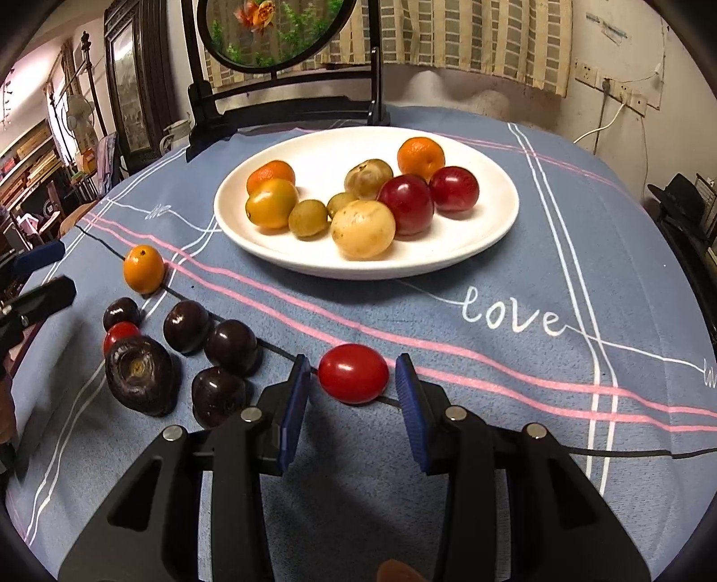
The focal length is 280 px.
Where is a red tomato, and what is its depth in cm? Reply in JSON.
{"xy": [354, 374], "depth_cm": 11.0}
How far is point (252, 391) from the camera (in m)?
0.128
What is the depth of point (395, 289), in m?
0.163
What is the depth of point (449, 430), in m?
0.071
